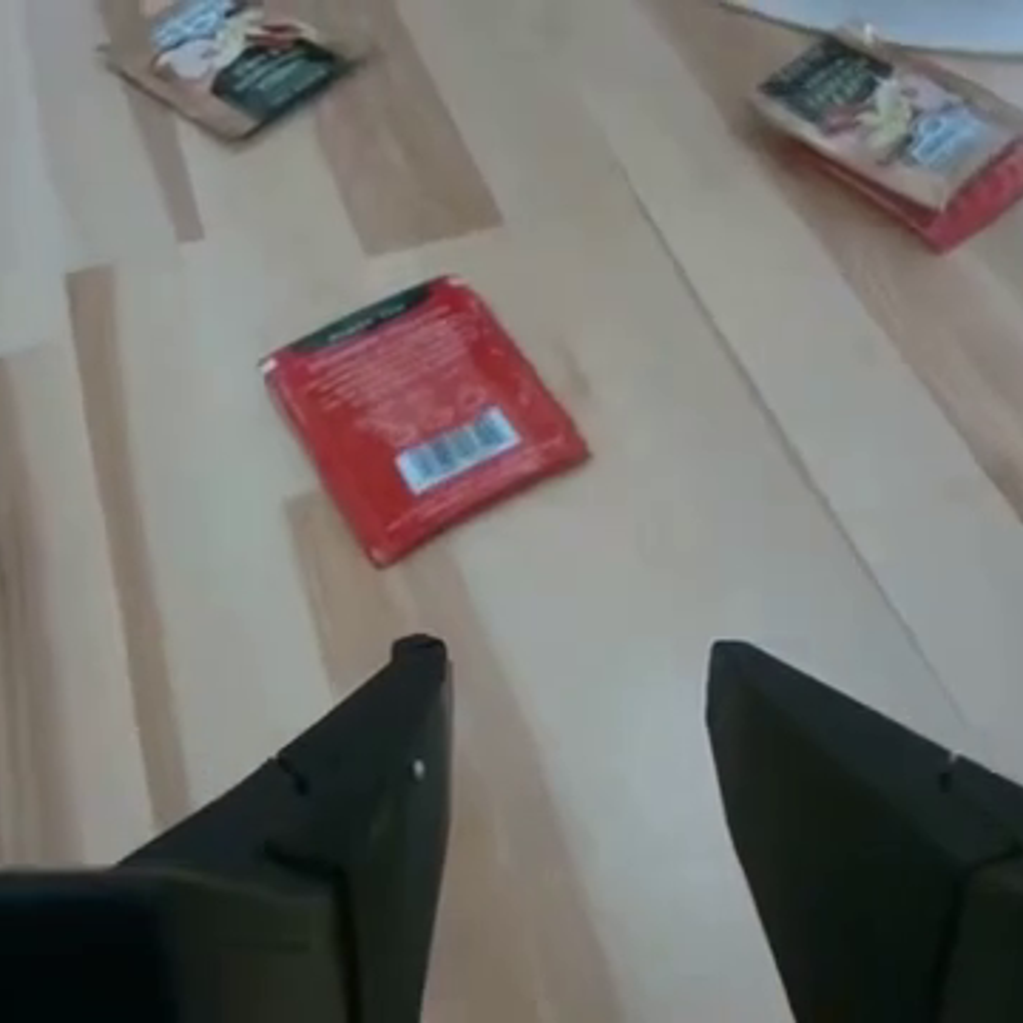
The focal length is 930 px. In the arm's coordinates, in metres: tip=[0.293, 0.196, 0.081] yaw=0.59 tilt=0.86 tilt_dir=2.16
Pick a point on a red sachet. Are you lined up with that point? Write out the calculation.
Red sachet: pixel (424, 413)
Where the gripper would land if lowered vertically: (542, 825)
Offset right in the picture ≈ -0.029 m
Offset up in the picture ≈ 0.105 m
Picture right, in the arm's axes = (cos(yaw), sin(yaw)) = (cos(0.59), sin(0.59)) = (0.831, 0.556)
Picture up, in the arm's axes = (-sin(yaw), cos(yaw)) = (-0.556, 0.831)
Move = offset right × picture right + offset up × picture up = -0.029 × (0.831, 0.556) + 0.105 × (-0.556, 0.831) = (-0.082, 0.071) m
New position = tip + move = (0.293, 0.196) + (-0.082, 0.071) = (0.211, 0.267) m
Distance to move = √((-0.082)² + 0.071²) = 0.108 m
Lined up (within 0.02 m)? 0.108 ≥ 0.02, so no
